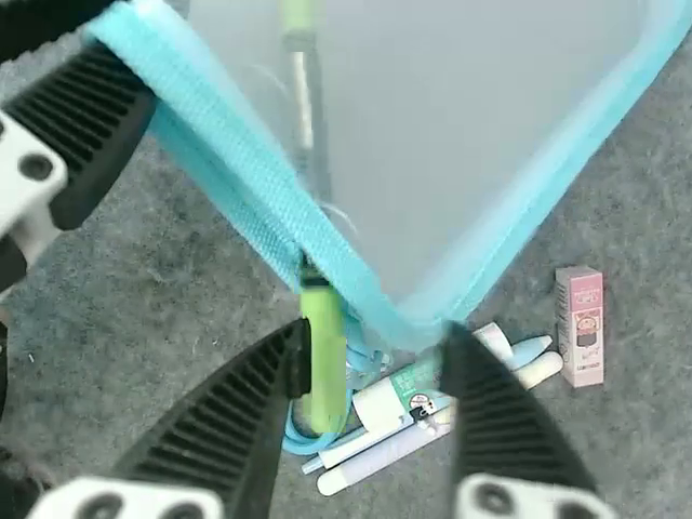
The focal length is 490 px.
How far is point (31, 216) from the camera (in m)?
0.11
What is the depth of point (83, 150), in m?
0.12
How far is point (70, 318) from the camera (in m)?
0.24
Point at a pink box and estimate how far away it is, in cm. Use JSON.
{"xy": [579, 325], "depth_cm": 24.0}
